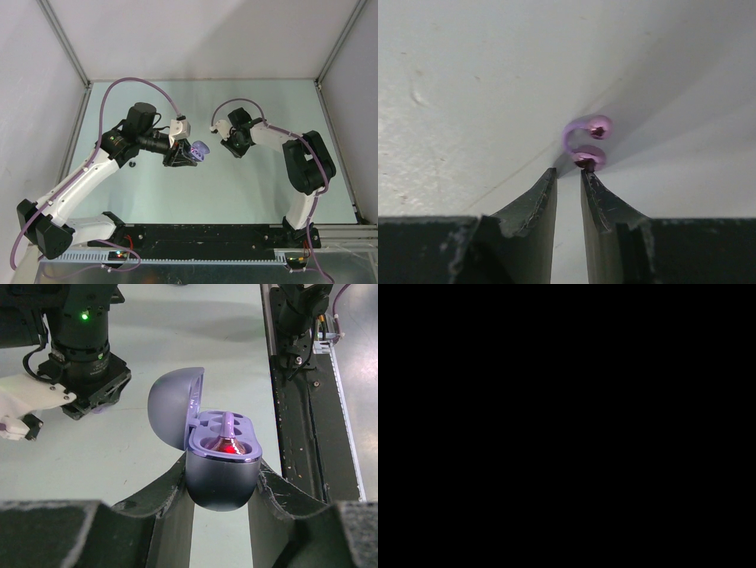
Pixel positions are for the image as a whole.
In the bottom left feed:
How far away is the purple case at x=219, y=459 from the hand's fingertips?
Roughly 6.6 cm.

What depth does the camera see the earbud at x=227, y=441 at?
Roughly 9.2 cm.

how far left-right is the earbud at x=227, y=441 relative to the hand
Right: 0.2 cm.

